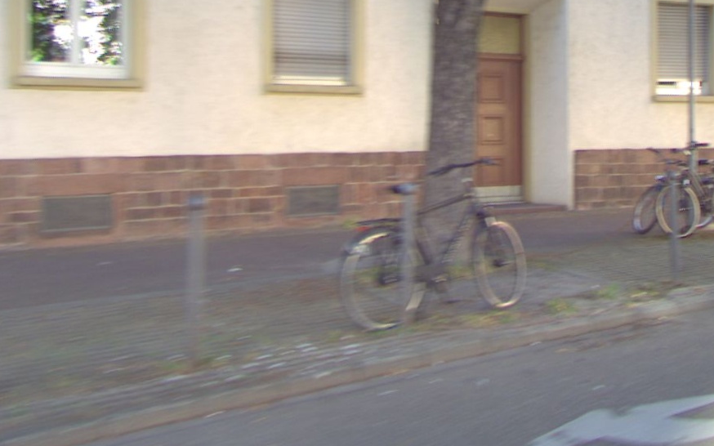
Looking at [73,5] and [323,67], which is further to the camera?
[323,67]

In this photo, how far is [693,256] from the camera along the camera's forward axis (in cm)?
859

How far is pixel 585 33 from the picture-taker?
1253cm

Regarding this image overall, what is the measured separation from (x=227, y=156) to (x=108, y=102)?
5.13 ft

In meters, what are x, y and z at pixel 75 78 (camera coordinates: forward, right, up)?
(9.24, -3.16, 1.57)

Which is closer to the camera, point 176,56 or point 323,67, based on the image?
point 176,56

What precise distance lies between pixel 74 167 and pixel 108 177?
39 cm

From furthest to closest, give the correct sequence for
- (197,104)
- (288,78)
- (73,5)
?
(288,78) → (197,104) → (73,5)

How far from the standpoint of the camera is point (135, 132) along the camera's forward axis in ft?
31.9

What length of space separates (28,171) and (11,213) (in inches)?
18.7

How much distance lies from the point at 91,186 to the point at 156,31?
1.92 metres

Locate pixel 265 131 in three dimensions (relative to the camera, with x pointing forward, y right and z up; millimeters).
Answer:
(10560, -1170, 1149)

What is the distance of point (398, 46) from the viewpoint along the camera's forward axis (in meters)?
11.3

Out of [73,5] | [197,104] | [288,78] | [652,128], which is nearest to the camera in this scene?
[73,5]

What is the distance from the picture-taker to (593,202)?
12801 mm

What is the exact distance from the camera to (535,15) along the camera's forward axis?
12.8 meters

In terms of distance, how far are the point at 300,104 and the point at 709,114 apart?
734 centimetres

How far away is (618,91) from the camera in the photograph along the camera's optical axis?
42.3 ft

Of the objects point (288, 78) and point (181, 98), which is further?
point (288, 78)

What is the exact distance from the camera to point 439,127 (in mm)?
7703

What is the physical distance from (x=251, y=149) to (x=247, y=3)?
180cm

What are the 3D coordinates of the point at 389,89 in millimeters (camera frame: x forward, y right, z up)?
(11330, 459, 1819)

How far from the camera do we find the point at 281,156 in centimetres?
1062
